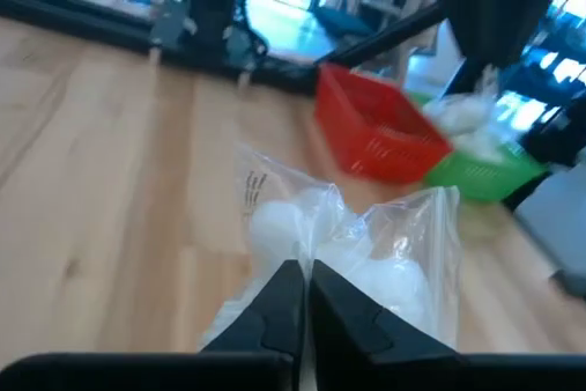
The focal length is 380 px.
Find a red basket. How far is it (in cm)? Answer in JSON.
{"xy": [387, 145], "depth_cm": 35.8}
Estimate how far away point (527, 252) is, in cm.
37.8
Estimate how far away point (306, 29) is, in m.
3.419
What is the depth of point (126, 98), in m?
0.354
